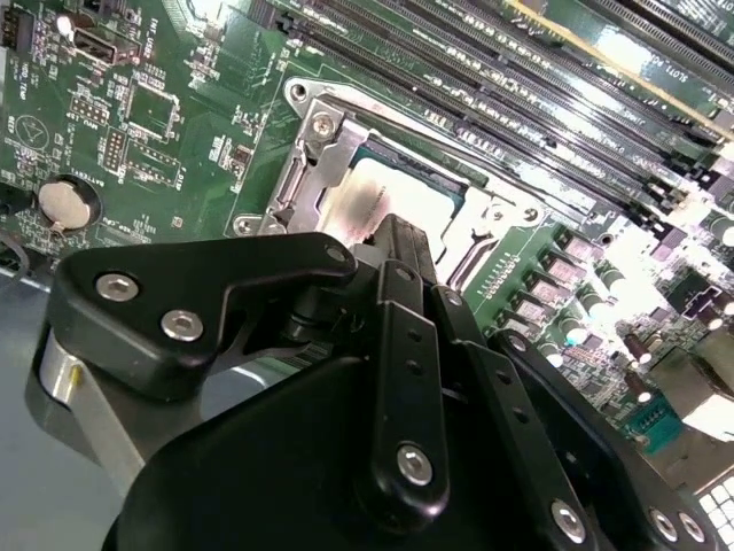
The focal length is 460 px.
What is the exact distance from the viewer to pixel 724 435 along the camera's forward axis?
0.583 feet

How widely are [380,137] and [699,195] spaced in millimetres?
107

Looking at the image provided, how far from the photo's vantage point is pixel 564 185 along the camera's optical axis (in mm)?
163

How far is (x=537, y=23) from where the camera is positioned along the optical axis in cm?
13.9

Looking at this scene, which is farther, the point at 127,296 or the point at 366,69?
the point at 366,69

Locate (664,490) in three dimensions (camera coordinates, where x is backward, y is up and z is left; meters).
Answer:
(-0.090, -0.044, -0.060)

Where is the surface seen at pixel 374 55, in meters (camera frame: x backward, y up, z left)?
(-0.146, 0.070, -0.003)

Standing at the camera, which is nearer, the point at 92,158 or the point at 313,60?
the point at 313,60

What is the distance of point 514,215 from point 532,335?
0.059 m

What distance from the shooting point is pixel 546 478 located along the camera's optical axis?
73 millimetres

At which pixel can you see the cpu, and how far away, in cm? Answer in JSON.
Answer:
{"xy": [357, 207], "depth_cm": 16.6}

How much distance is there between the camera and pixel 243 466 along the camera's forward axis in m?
0.061

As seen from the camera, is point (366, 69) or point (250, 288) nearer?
point (250, 288)

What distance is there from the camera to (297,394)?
77 mm

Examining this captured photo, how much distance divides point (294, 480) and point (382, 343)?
3.2 cm

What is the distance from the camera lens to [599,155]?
15.7cm

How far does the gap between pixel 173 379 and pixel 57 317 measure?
0.069 feet

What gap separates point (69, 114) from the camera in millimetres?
165
